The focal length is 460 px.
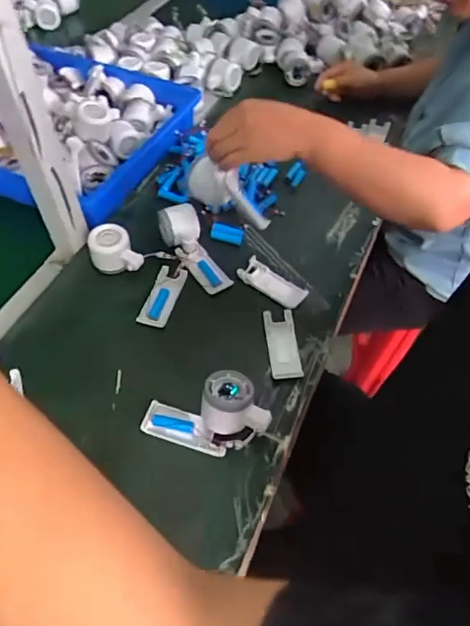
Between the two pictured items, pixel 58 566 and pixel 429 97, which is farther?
pixel 429 97

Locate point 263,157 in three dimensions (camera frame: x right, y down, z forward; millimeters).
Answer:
(35, -195, 575)

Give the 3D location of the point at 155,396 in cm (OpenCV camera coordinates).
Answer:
(-10.2, 10.7, 59.0)

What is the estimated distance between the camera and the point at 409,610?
6.77 inches

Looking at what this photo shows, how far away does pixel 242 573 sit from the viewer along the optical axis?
473mm

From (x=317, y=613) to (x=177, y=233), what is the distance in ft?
1.944

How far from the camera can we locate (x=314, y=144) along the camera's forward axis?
1.862 ft

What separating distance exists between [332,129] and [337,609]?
20.55 inches

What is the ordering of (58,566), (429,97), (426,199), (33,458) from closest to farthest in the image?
(58,566)
(33,458)
(426,199)
(429,97)

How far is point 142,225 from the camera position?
0.772m

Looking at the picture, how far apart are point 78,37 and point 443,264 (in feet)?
3.999

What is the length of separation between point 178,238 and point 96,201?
135 mm

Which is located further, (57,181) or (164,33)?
(164,33)

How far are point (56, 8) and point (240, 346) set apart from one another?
1.128 m

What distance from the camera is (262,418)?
1.753 feet

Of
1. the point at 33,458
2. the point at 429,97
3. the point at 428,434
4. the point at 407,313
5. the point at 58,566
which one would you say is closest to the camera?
the point at 58,566

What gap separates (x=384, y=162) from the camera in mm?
574

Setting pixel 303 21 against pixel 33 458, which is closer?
pixel 33 458

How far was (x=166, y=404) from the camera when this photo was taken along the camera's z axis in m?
0.575

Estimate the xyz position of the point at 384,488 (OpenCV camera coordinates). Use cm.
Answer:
(22.1, 26.0, 68.1)

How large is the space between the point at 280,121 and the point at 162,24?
2.424 ft

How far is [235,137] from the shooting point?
0.563 meters

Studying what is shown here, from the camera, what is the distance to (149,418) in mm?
557
